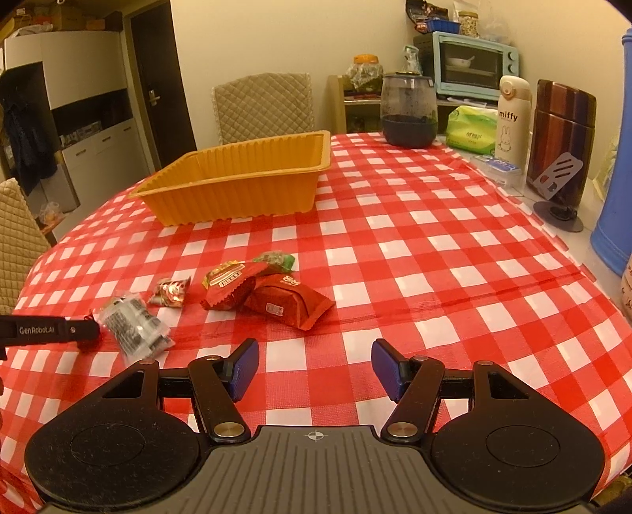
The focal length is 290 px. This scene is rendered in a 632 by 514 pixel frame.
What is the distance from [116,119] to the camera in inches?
87.11

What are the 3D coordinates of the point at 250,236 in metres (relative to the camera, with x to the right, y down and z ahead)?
(-0.075, -0.043, 0.335)

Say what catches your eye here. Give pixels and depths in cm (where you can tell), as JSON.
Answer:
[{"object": "blue jug", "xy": [616, 178]}, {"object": "clear packet", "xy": [132, 330]}, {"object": "green tissue pack", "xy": [472, 131], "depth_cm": 52.8}, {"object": "white miffy bottle", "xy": [512, 119], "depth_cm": 38.8}, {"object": "brown canister", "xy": [561, 135]}, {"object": "red packets", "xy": [288, 303], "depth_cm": 21.6}]

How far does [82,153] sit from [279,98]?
1881 mm

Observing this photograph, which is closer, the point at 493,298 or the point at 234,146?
the point at 493,298

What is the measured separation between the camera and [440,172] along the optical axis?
43.7 centimetres

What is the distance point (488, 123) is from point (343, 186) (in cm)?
39.1

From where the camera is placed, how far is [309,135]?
46.0 cm

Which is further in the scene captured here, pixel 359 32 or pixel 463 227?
pixel 359 32

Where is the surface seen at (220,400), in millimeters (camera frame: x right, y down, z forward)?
(-25, 33, 68)

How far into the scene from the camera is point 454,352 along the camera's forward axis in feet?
0.611

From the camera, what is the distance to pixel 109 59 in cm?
176.4

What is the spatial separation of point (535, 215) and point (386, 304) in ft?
0.906

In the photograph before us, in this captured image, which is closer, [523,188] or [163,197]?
[163,197]

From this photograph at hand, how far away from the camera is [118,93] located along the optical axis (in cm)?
210.7

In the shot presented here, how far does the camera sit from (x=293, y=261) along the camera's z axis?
287 mm

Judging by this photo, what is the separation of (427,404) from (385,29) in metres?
1.613

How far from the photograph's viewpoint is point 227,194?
0.337m
